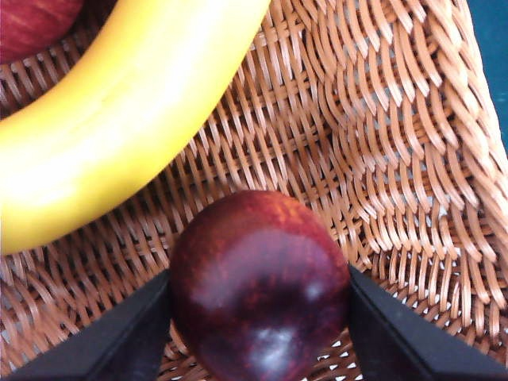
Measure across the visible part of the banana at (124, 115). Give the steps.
True span ≈ 4.1 cm
Endpoints: (74, 66), (171, 161)
Span in the image = sqrt((171 - 74)^2 + (161 - 66)^2) = 136 px
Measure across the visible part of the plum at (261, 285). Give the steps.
True span ≈ 5.1 cm
Endpoints: (170, 285), (348, 285)
Span in the image = 348 - 170 = 178 px
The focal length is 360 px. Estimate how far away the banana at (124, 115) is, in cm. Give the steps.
Distance from the camera = focal length * true span / span in the image = 360 * 4.1 / 136 = 10.9 cm
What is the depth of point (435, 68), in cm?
11.2
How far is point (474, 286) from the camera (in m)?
0.126
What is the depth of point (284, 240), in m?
0.097
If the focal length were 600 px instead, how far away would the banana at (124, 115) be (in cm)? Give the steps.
Distance from the camera = focal length * true span / span in the image = 600 * 4.1 / 136 = 18.1 cm
